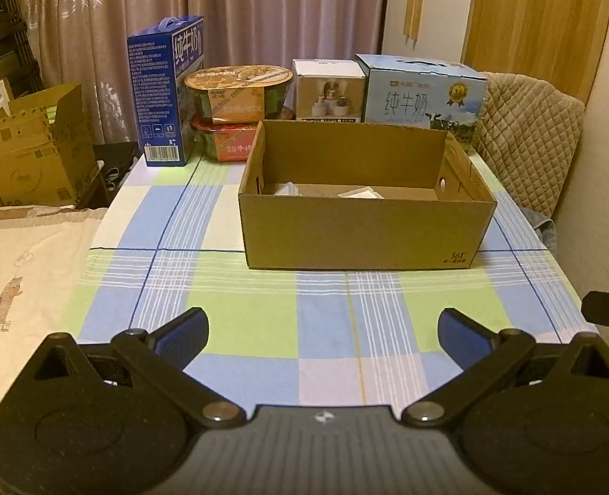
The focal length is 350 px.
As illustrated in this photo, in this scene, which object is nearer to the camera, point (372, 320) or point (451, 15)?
point (372, 320)

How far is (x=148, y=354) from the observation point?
0.275 feet

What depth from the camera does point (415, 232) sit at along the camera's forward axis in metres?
0.441

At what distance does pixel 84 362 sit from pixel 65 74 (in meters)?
1.973

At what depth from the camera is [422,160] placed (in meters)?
0.599

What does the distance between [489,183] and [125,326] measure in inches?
28.62

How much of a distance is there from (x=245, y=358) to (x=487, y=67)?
86.0cm

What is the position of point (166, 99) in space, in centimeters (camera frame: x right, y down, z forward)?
(-26.3, -27.3, 57.8)

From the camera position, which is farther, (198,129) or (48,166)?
(48,166)

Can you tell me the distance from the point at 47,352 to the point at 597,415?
131 mm

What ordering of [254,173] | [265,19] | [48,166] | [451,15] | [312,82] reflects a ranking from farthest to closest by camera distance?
[265,19], [48,166], [451,15], [312,82], [254,173]

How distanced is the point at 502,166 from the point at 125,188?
0.939m

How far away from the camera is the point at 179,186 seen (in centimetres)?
63.3

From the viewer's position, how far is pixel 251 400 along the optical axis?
1.159ft

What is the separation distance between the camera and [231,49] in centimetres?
138.2

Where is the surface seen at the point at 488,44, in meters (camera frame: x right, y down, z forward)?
(0.457, -0.504, 0.678)

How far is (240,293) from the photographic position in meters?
0.465

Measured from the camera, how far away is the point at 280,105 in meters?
0.645

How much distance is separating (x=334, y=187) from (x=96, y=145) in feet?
5.438

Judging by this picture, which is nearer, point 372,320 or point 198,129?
point 372,320

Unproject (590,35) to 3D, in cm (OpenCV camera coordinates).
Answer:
(82.5, -60.3, 61.0)

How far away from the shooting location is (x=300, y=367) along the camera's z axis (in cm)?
38.6

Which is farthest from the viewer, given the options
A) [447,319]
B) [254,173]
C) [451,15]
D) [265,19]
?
[265,19]
